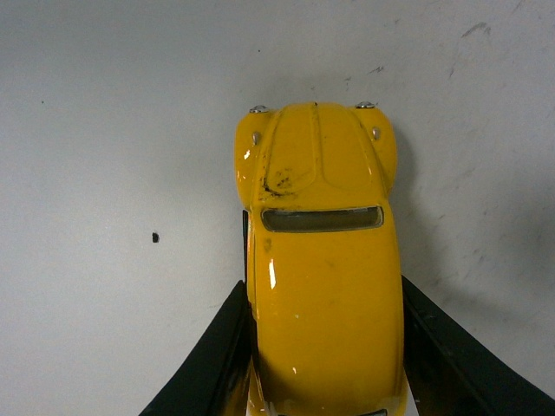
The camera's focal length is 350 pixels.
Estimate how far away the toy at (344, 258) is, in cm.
8.3
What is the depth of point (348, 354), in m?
0.08
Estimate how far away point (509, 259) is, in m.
0.12
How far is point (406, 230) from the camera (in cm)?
11.8
